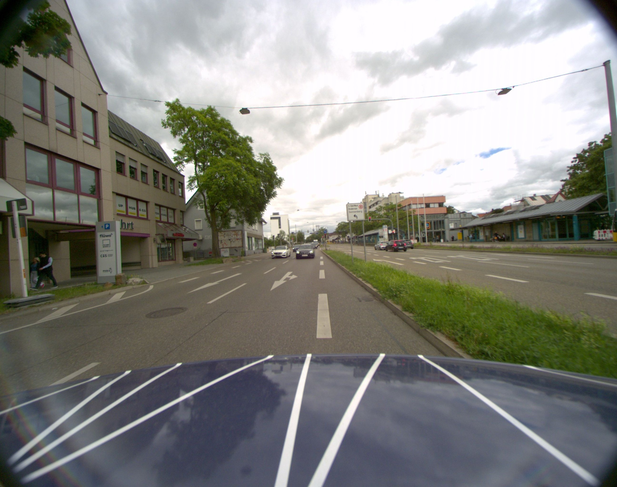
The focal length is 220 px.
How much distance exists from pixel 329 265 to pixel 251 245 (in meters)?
23.8

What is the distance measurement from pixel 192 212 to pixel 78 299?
2846 centimetres

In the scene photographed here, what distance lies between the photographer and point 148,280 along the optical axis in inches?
474

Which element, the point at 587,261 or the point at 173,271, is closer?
the point at 587,261

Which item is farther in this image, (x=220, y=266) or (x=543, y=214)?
(x=543, y=214)

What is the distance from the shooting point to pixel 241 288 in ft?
28.0

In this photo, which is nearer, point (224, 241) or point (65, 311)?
point (65, 311)

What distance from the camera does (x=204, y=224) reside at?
32.6 meters

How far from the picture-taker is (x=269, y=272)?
43.3 ft

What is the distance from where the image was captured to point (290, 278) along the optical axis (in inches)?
413

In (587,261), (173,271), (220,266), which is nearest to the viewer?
(587,261)

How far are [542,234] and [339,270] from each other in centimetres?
3173

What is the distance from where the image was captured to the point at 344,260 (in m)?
14.0

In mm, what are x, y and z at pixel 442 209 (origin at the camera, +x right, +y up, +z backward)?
(46425, 12650, -75526)

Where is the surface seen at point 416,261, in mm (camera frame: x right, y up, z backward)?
(6588, -978, -13323)

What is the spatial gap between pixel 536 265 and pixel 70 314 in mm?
17663

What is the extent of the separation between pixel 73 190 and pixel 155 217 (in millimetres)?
8445

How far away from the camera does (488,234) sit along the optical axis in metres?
36.1

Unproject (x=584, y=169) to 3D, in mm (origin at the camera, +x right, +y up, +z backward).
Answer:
(52850, 14759, -41637)

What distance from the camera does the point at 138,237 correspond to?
1865 cm

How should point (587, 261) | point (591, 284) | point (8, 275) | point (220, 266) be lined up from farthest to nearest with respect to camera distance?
point (220, 266)
point (587, 261)
point (8, 275)
point (591, 284)

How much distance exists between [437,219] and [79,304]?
8118cm

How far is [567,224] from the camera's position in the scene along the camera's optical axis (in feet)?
82.2
